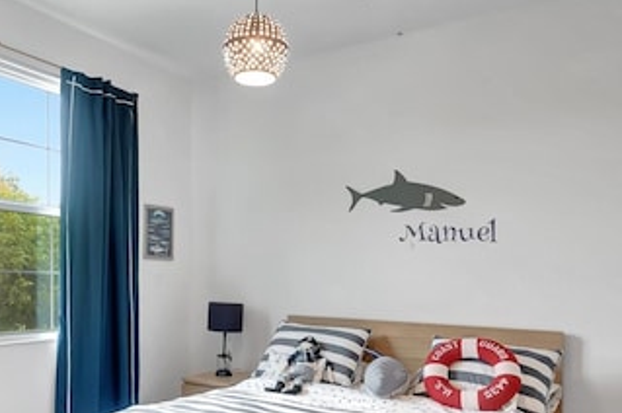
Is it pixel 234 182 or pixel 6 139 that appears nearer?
pixel 6 139

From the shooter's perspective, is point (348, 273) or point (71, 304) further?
point (348, 273)

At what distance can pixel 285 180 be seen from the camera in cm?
426

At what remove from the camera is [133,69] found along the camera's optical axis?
411cm

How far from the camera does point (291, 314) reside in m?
4.12

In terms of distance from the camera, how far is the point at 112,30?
3.75 meters

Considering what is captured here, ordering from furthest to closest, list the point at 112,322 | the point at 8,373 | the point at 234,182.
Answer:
the point at 234,182, the point at 112,322, the point at 8,373

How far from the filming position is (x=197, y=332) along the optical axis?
14.6 feet

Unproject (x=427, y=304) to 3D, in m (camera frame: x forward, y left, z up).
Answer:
(3.71, -0.67, -0.60)

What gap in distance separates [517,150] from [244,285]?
77.2 inches

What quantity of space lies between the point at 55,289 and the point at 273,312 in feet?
4.91

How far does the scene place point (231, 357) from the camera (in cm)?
429

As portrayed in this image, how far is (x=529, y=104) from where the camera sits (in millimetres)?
3610

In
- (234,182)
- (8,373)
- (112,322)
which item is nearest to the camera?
(8,373)

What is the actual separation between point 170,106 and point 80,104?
93 cm

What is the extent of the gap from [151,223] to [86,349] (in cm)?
104

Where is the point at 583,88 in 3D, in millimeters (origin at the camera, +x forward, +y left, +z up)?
(3501, -1394, 602)

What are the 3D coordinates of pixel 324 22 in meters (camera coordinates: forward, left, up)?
(3.73, -0.05, 1.08)

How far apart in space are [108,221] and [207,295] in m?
1.11

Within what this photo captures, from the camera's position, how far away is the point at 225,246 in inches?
175

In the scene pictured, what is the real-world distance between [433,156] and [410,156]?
0.46 feet

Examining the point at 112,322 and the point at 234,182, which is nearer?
the point at 112,322

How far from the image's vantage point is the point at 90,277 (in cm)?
350
